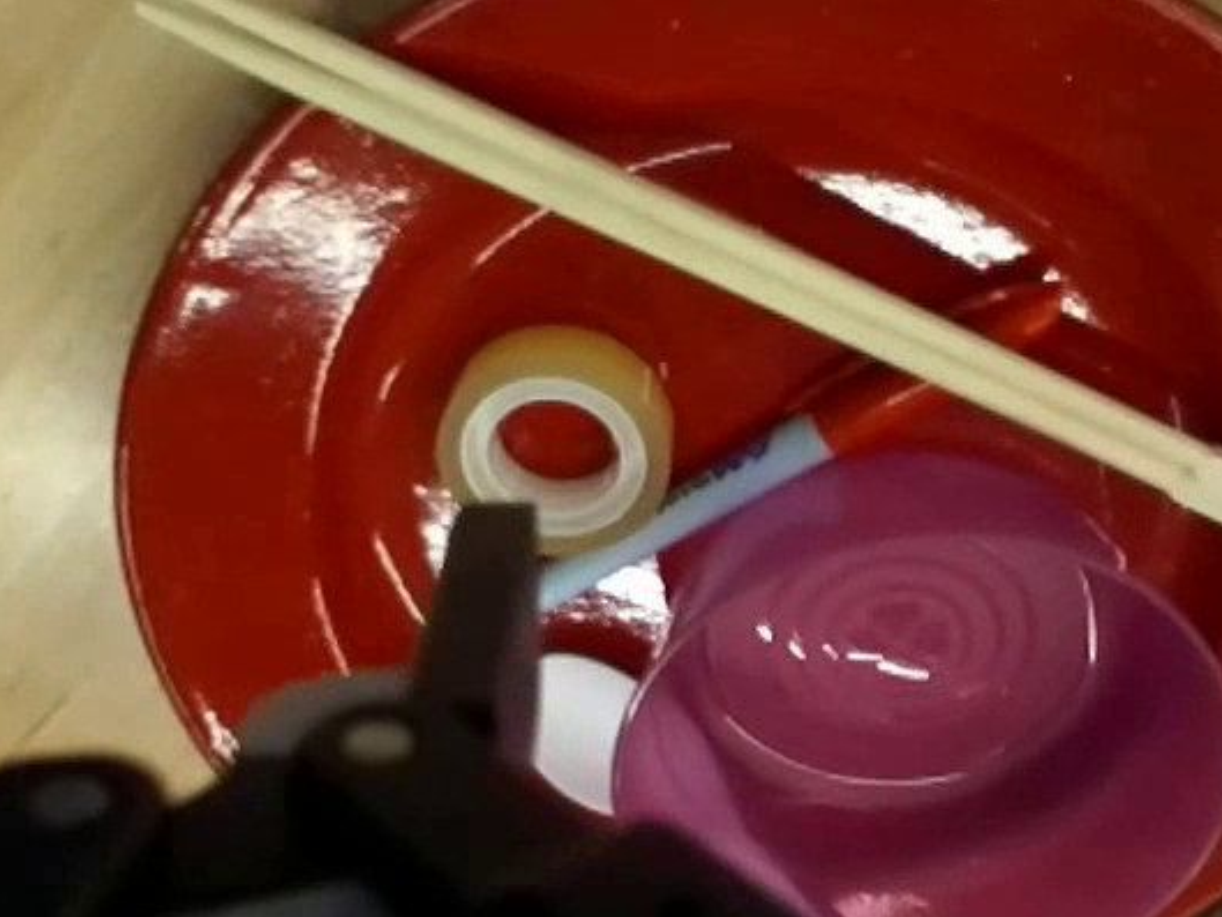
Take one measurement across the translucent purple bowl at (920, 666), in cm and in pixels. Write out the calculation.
Real size: about 11.9 cm
Edges: (687, 565), (1207, 856)
Size in the image = sqrt((1207 - 687)^2 + (856 - 565)^2) = 596 px
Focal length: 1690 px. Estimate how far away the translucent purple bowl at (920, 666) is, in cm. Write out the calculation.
Distance from the camera = focal length * real size / size in the image = 1690 * 11.9 / 596 = 33.7 cm
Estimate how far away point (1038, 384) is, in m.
0.313
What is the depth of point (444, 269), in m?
0.317
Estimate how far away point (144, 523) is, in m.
0.324
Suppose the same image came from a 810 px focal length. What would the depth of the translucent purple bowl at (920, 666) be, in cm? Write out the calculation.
Distance from the camera = focal length * real size / size in the image = 810 * 11.9 / 596 = 16.2 cm
